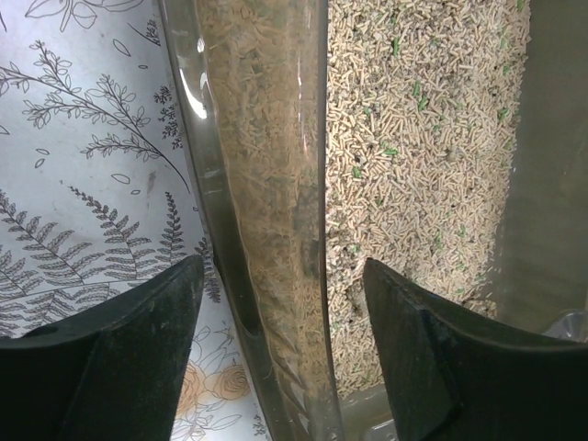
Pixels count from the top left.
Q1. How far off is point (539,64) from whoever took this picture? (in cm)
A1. 24.0cm

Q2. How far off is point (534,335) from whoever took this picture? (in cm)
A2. 7.2cm

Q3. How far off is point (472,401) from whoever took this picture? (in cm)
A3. 6.4cm

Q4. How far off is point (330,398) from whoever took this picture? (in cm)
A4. 14.7cm

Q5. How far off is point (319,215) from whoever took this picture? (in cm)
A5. 11.1cm

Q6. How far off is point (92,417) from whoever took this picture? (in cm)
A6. 6.9cm

